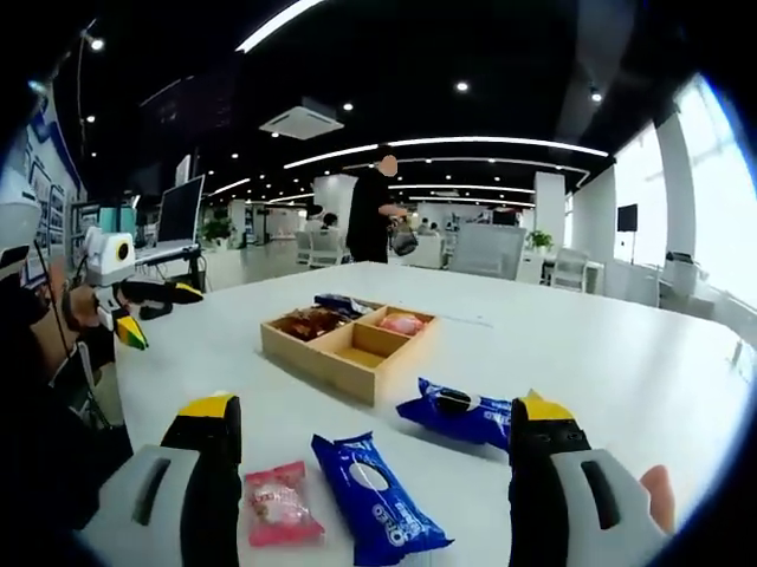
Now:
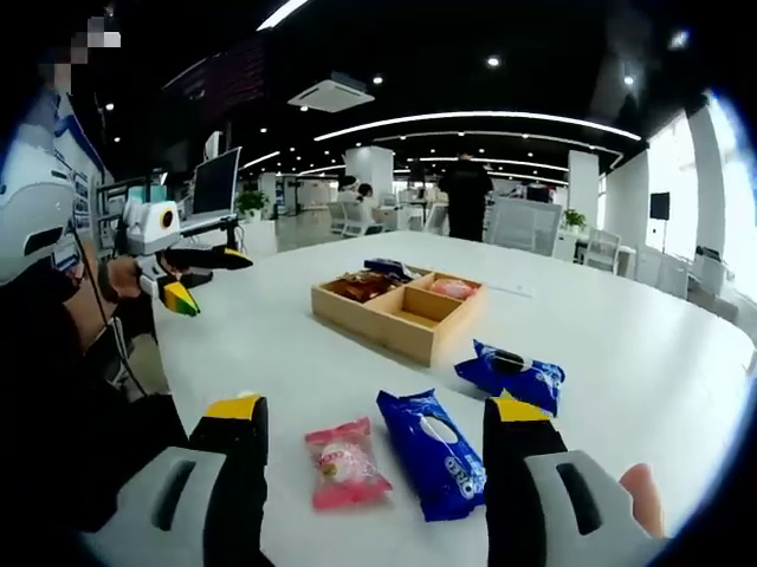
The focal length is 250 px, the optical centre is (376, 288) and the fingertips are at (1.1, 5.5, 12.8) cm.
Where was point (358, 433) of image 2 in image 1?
[293, 476]
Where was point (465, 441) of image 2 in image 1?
[398, 487]
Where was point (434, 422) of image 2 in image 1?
[365, 468]
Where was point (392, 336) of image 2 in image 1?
[336, 375]
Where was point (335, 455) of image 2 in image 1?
[267, 497]
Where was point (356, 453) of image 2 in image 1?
[289, 495]
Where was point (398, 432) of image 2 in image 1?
[331, 477]
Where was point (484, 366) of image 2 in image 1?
[428, 406]
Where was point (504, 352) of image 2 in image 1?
[450, 390]
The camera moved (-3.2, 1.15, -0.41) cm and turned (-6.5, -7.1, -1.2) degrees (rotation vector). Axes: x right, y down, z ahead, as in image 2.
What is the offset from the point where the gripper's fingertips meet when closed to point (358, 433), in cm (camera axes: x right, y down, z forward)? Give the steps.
In image 1: (293, 476)
Lens distortion: too large to triangulate
Depth by eye ≈ 16.0 cm
Right of the camera ≈ -1.3 cm
Down from the camera ≈ 10.6 cm
Offset = (right, down, depth) - fingertips = (-1.3, 10.6, 16.0) - (1.1, 5.5, 12.8) = (-2.4, 5.1, 3.2) cm
Is that point where the fingertips would close? no
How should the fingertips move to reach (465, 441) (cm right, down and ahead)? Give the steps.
In image 1: (398, 487)
Lens distortion: too large to triangulate
Depth by eye ≈ 13.6 cm
Right of the camera ≈ 6.0 cm
Down from the camera ≈ 10.2 cm
Offset = (right, down, depth) - fingertips = (6.0, 10.2, 13.6) - (1.1, 5.5, 12.8) = (4.9, 4.7, 0.8) cm
Is that point where the fingertips would close? no
